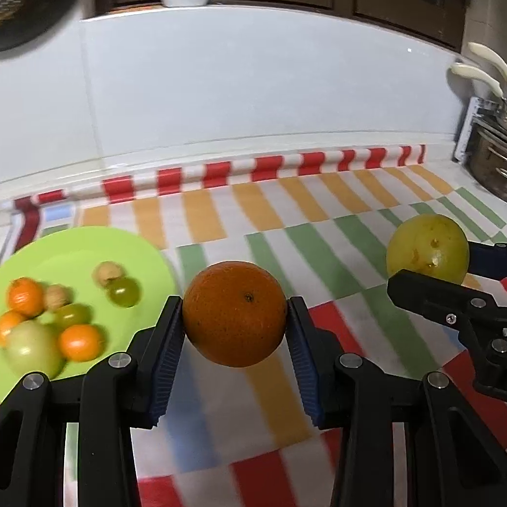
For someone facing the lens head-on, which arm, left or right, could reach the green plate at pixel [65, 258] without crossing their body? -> right
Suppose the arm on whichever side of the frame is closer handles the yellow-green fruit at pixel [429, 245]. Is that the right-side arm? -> yes
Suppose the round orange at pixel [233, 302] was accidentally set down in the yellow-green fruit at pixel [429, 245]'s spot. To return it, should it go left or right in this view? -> left
